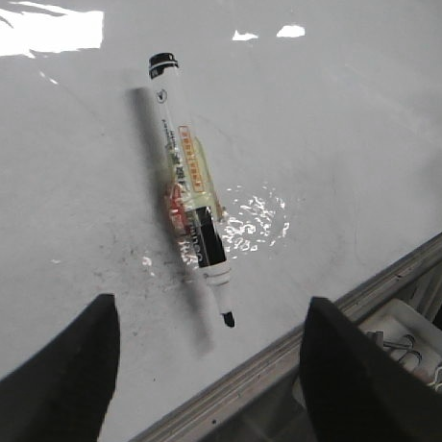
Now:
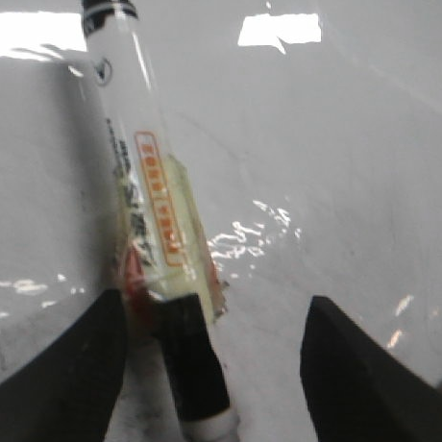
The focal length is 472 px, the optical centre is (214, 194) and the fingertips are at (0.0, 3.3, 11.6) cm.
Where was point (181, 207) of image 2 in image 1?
[201, 163]
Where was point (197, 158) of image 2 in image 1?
[207, 140]
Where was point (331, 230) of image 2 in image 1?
[290, 184]
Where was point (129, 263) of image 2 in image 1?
[174, 192]
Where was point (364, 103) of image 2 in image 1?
[318, 103]
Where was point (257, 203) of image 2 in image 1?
[243, 166]
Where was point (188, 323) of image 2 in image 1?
[205, 220]
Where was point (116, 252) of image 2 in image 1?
[167, 188]
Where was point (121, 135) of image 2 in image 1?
[171, 127]
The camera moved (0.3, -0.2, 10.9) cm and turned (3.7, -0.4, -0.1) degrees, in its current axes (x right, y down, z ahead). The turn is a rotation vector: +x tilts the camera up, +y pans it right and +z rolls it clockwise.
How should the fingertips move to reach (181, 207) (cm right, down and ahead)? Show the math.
In image 1: (201, 163)
Lens distortion: small, but the point shifts too little to triangulate reliably
Depth ≈ 12.3 cm
Right of the camera = (x − centre x) × depth / focal length = (181 − 214) × 12.3 / 472 = -0.9 cm
Down from the camera = (y − centre y) × depth / focal length = (207 − 194) × 12.3 / 472 = 0.3 cm
Offset = (right, down, depth) − fingertips = (-0.9, 0.3, 12.3) − (0.0, 3.3, 11.6) = (-0.9, -3.0, 0.7) cm
Between the fingers? no
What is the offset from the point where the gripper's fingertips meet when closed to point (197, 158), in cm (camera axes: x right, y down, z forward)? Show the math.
In image 1: (207, 140)
Lens distortion: small, but the point shifts too little to triangulate reliably
Depth ≈ 16.0 cm
Right of the camera = (x − centre x) × depth / focal length = (197 − 214) × 16.0 / 472 = -0.6 cm
Down from the camera = (y − centre y) × depth / focal length = (158 − 194) × 16.0 / 472 = -1.2 cm
Offset = (right, down, depth) − fingertips = (-0.6, -1.2, 16.0) − (0.0, 3.3, 11.6) = (-0.6, -4.5, 4.4) cm
Between the fingers? no
